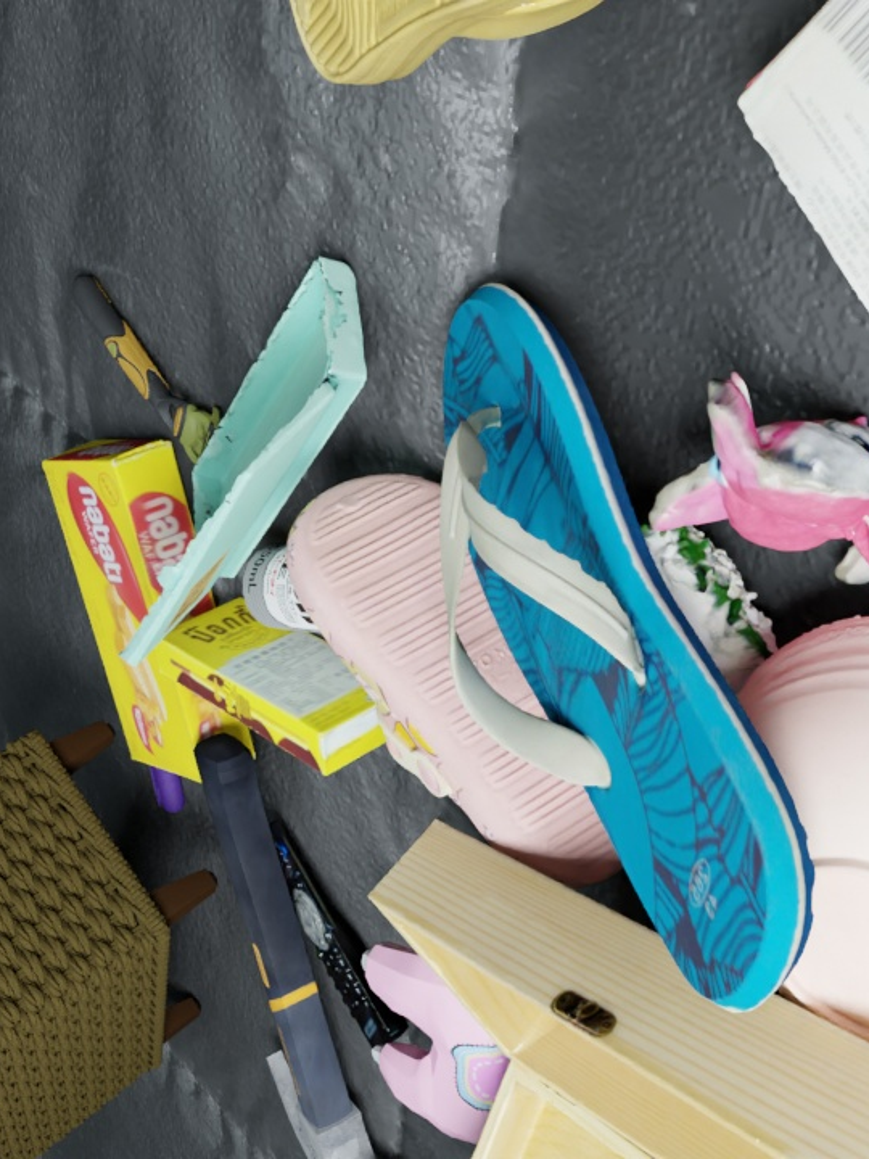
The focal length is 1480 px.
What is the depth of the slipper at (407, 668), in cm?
62.7
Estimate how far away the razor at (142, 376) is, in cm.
81.2
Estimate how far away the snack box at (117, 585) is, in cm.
87.8
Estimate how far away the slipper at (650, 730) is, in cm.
50.9
